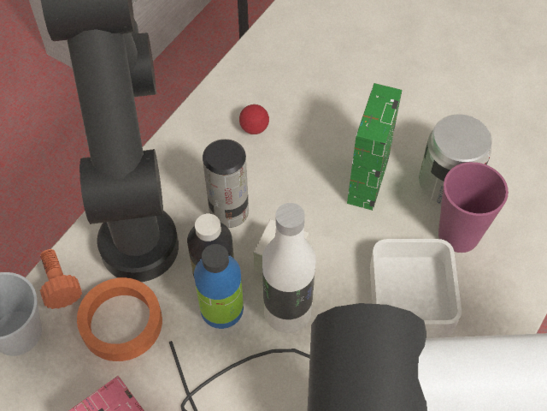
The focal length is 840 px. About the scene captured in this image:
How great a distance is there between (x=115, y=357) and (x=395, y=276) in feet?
1.195

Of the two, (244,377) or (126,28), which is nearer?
(126,28)

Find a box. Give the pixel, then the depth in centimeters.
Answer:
(373, 145), 101.2 centimeters

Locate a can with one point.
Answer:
[226,181]

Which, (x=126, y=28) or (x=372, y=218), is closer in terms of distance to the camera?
(x=126, y=28)

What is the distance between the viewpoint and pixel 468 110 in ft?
4.005

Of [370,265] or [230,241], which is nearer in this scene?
[230,241]

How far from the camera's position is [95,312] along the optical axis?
1052 millimetres

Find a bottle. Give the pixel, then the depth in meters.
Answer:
(219, 288), 0.954 meters

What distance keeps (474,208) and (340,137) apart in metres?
0.220

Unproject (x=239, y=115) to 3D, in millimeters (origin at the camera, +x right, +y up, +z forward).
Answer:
(-48, 128, 1187)

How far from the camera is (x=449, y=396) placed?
17.07 inches

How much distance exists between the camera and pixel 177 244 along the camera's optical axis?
108.3cm

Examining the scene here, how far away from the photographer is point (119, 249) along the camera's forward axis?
3.463 feet

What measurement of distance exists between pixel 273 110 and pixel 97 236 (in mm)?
322

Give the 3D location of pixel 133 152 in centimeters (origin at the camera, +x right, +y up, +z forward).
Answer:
(-15.6, 5.9, 93.4)

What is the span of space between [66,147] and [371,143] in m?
1.505

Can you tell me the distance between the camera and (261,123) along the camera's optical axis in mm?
1170

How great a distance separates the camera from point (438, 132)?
106.9 cm

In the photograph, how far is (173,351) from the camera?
3.347 ft
